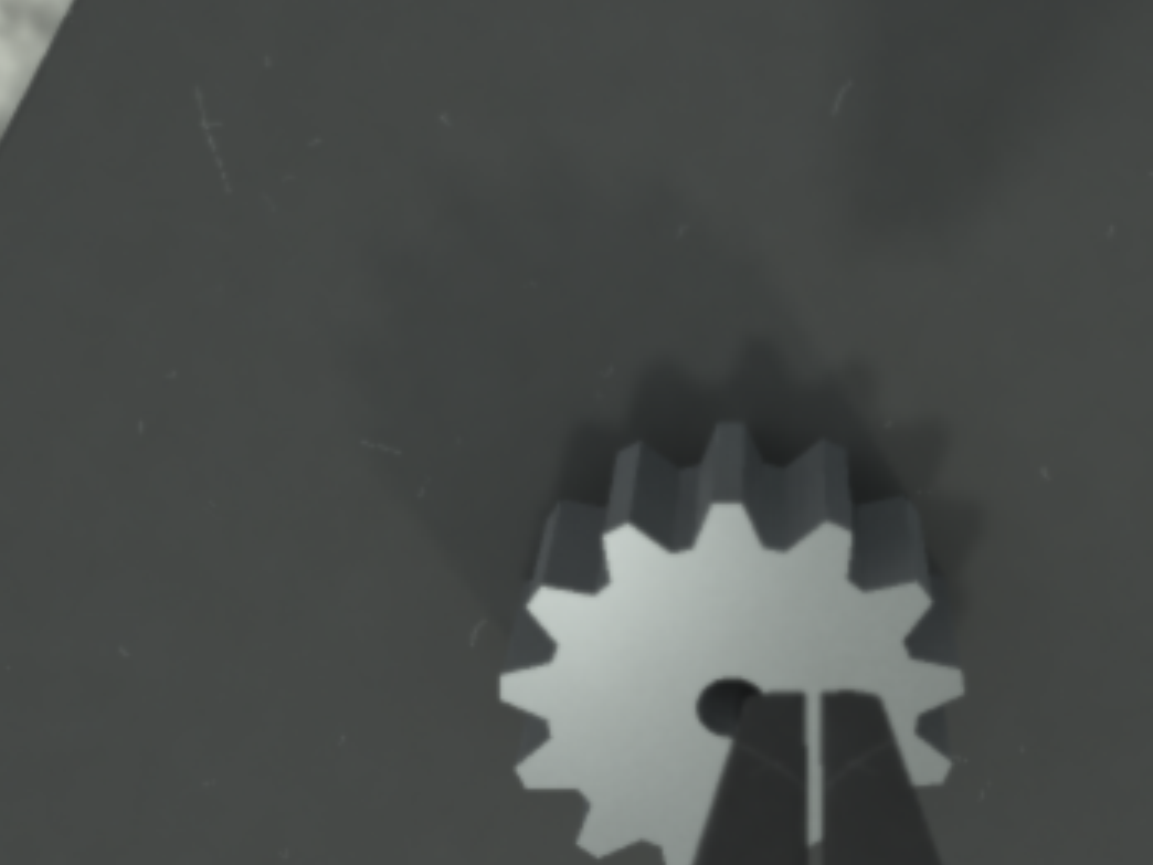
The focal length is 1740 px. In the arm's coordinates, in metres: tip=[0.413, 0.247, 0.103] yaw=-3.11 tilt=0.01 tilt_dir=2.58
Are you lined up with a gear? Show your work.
Gear: pixel (710, 611)
Spot straight below the gripper: (807, 536)
Offset right in the picture ~ -0.008 m
Offset up in the picture ~ -0.008 m
Picture right, in the arm's axes = (cos(yaw), sin(yaw)) = (cos(-3.11), sin(-3.11)) = (-1.000, -0.032)
Picture up, in the arm's axes = (-sin(yaw), cos(yaw)) = (0.032, -1.000)
Move = offset right * picture right + offset up * picture up = -0.008 * (-1.000, -0.032) + (-0.008) * (0.032, -1.000) = (0.008, 0.008) m
New position = tip + move = (0.413, 0.247) + (0.008, 0.008) = (0.421, 0.255) m
Length of the move = sqrt(0.008**2 + 0.008**2) = 0.011 m
Lined up (within 0.02 m)? 0.011 < 0.02, so yes
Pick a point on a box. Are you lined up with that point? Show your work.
Box: pixel (664, 137)
Spot straight below the gripper: (807, 536)
Offset right in the picture ~ -0.012 m
Offset up in the picture ~ 0.031 m
Picture right, in the arm's axes = (cos(yaw), sin(yaw)) = (cos(-3.11), sin(-3.11)) = (-1.000, -0.032)
Picture up, in the arm's axes = (-sin(yaw), cos(yaw)) = (0.032, -1.000)
Move = offset right * picture right + offset up * picture up = -0.012 * (-1.000, -0.032) + 0.031 * (0.032, -1.000) = (0.013, -0.031) m
New position = tip + move = (0.413, 0.247) + (0.013, -0.031) = (0.426, 0.216) m
Length of the move = sqrt(0.013**2 + (-0.031)**2) = 0.034 m
Lined up (within 0.02 m)? 0.034 >= 0.02, so no
